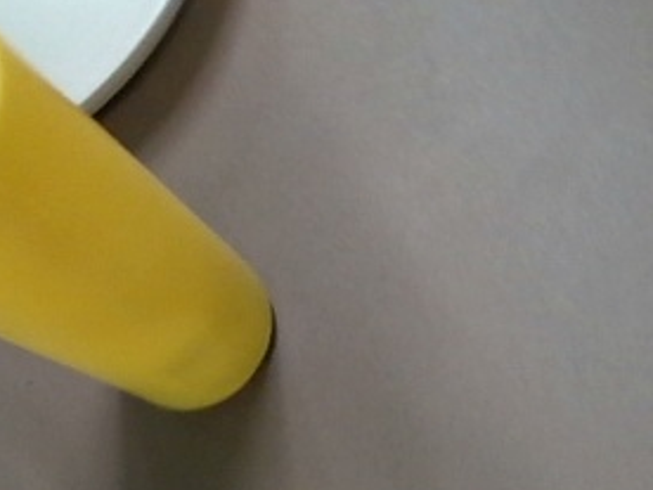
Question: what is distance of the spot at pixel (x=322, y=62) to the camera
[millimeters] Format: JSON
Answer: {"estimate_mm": 283}

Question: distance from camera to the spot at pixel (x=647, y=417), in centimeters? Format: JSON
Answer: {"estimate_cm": 22.7}

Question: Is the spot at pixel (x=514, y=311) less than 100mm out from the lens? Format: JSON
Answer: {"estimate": false}

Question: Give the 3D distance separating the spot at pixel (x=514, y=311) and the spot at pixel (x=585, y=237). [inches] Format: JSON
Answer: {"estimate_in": 1.0}

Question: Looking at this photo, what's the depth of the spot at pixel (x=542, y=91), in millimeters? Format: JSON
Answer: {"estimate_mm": 261}

